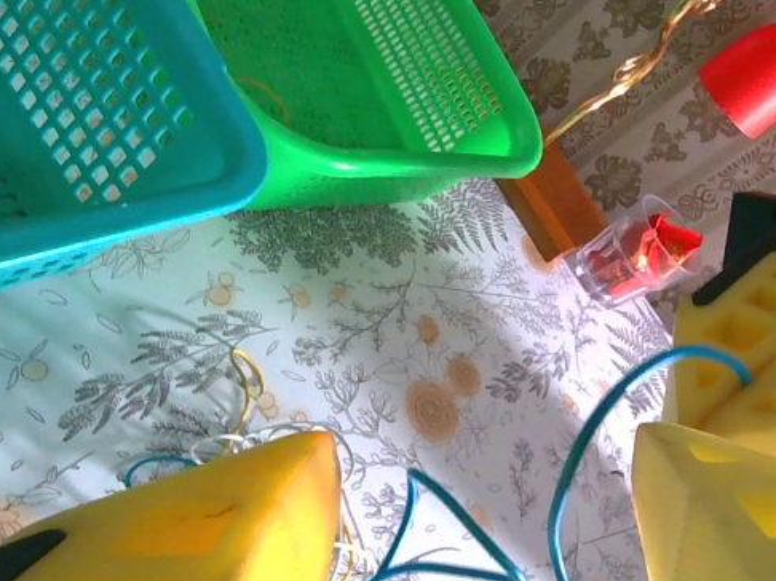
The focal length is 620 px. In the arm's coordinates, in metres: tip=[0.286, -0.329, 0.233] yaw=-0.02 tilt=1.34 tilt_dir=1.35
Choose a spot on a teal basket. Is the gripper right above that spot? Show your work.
Teal basket: at (106, 130)
Going straight down, the gripper lands: below the image
Gap right in the image ~ -0.085 m
Gap up in the image ~ 0.184 m
Image right, in the arm's axes = (cos(yaw), sin(yaw)) = (cos(-0.02), sin(-0.02)) = (1.000, -0.020)
Image up, in the arm's axes = (-sin(yaw), cos(yaw)) = (0.020, 1.000)
Move = gap right * image right + gap up * image up = -0.085 * (1.000, -0.020) + 0.184 * (0.020, 1.000) = (-0.081, 0.186) m
Target = tip + move = (0.286, -0.329) + (-0.081, 0.186) = (0.205, -0.143) m
Length of the move = sqrt((-0.081)**2 + 0.186**2) = 0.203 m
Lined up (within 0.02 m)? 0.203 >= 0.02, so no
